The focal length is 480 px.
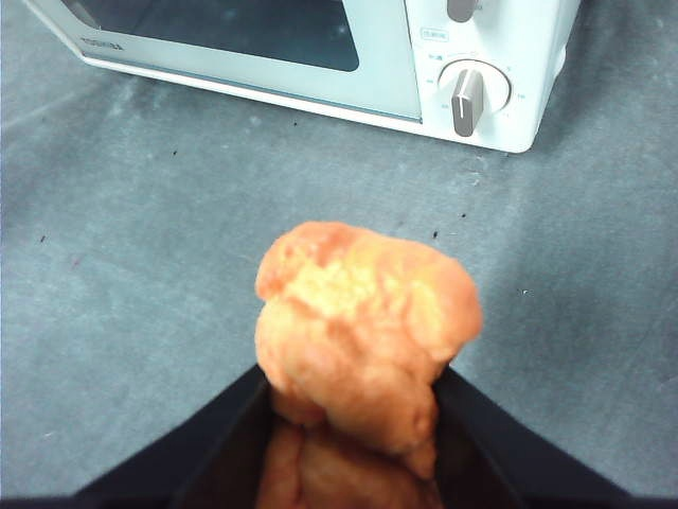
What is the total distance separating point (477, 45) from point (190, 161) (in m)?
0.238

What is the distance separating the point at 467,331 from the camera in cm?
10.7

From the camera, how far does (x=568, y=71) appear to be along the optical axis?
0.324 metres

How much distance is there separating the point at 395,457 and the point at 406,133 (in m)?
0.267

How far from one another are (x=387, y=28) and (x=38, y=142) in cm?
34.2

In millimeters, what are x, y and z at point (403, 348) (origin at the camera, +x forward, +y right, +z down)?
(103, 12, 21)

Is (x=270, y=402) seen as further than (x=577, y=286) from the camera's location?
No

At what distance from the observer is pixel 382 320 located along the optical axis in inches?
4.07

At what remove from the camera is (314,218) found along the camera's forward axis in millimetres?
327

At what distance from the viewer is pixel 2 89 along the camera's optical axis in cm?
45.5

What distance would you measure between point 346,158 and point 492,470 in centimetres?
28.4

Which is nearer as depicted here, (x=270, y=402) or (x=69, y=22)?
(x=270, y=402)

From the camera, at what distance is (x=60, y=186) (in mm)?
390

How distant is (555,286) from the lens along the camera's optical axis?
274mm

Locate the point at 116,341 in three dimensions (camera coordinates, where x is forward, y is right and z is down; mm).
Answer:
(324, -156, 60)

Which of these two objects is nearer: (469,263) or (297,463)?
(297,463)

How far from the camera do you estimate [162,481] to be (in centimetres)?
7.0
